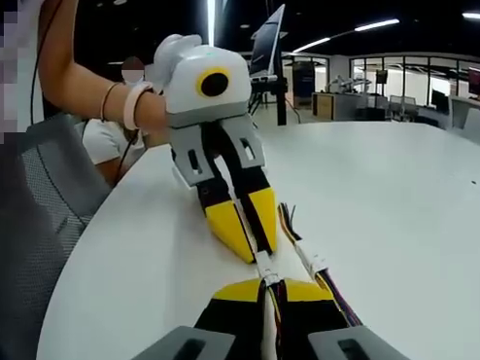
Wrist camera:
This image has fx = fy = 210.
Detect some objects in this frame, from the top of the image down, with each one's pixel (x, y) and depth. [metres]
1. computer monitor: [264, 47]; 0.563 m
2. computer monitor: [381, 75]; 3.471 m
3. gray mesh office chair: [395, 103]; 4.005 m
4. gray mesh office chair: [409, 107]; 3.733 m
5. white wristband: [129, 108]; 0.188 m

